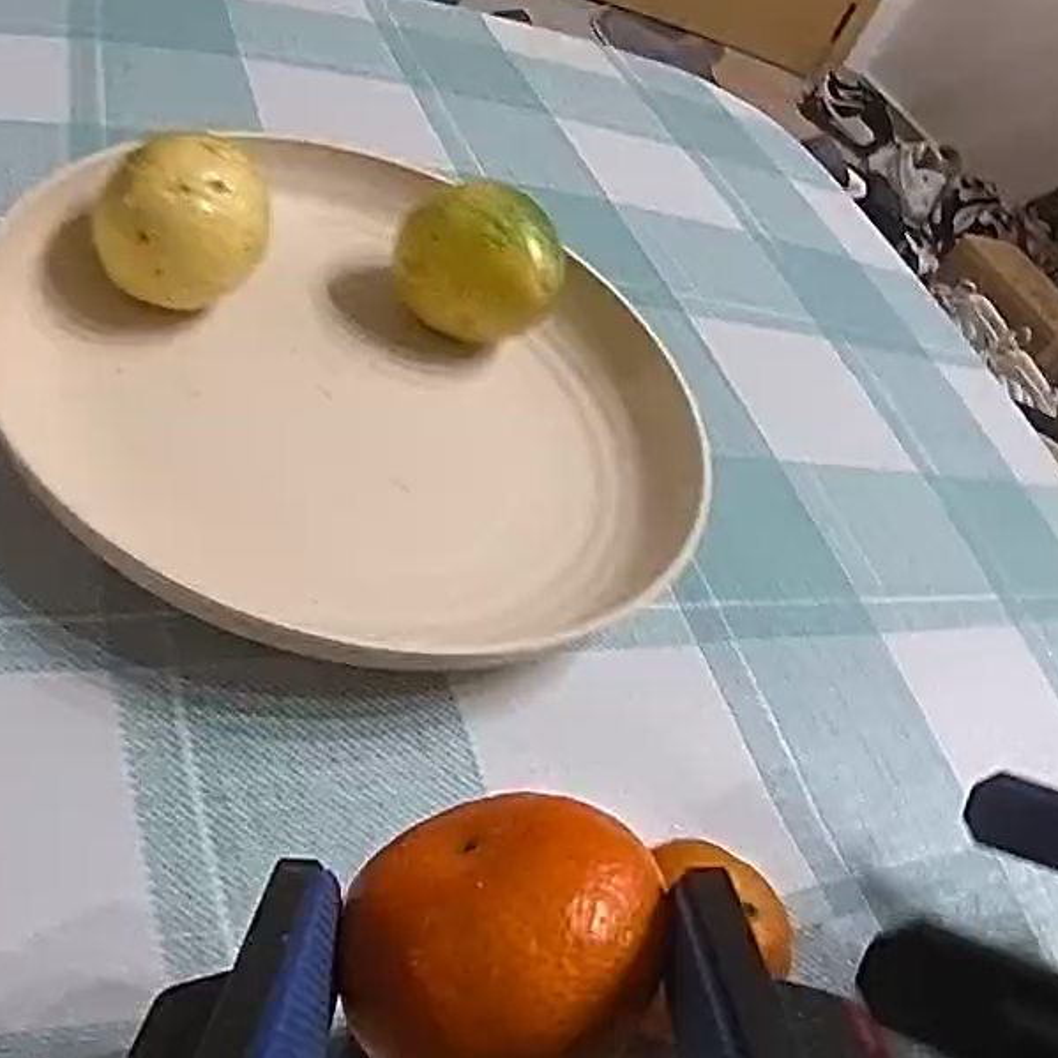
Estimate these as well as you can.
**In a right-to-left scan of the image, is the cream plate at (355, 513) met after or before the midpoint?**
After

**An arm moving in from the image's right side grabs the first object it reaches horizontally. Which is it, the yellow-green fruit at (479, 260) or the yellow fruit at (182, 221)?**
The yellow-green fruit

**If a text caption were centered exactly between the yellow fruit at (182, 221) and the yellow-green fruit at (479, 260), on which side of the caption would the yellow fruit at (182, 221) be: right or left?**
Left

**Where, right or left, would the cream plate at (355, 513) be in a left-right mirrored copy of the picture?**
Right

